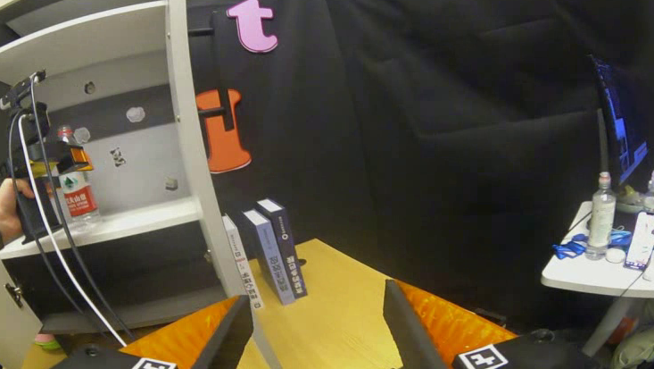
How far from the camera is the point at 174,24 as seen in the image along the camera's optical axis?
0.697ft

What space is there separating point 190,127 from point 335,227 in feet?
3.401

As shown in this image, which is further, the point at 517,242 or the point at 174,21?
the point at 517,242

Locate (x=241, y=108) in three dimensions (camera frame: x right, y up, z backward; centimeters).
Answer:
(-30.6, 30.8, -95.5)

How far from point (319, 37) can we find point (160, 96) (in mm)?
714

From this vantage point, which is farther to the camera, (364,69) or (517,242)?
(364,69)

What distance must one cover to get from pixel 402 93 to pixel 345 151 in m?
0.365

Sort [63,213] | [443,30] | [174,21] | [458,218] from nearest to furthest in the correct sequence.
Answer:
[174,21] → [63,213] → [443,30] → [458,218]

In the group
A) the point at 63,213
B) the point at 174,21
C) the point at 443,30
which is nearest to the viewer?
the point at 174,21

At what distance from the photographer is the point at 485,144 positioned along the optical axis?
841mm

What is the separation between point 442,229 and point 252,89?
3.096ft

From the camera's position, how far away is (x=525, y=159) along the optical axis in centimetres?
75.3

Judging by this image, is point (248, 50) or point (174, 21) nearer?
point (174, 21)

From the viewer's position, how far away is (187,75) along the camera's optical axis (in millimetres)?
230

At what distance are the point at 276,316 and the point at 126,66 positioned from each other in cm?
93.4

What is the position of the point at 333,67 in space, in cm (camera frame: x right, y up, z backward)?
(3.3, 55.5, -110.5)

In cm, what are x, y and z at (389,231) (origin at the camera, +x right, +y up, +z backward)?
(28.3, -24.3, -124.8)

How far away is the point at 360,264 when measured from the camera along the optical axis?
3.166 ft

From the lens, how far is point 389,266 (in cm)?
131.3

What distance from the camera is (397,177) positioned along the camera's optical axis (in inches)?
44.74

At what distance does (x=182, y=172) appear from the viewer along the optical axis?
0.794 m

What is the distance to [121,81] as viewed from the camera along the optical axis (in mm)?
630

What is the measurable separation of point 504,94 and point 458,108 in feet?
0.594
